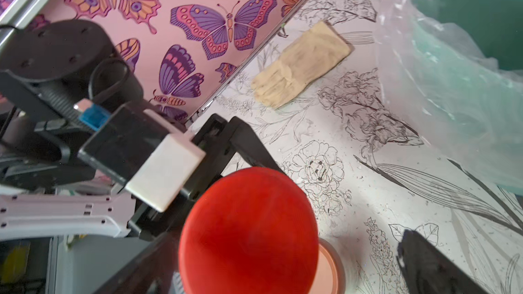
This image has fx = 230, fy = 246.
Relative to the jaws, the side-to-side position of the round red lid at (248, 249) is 1.8 cm left.
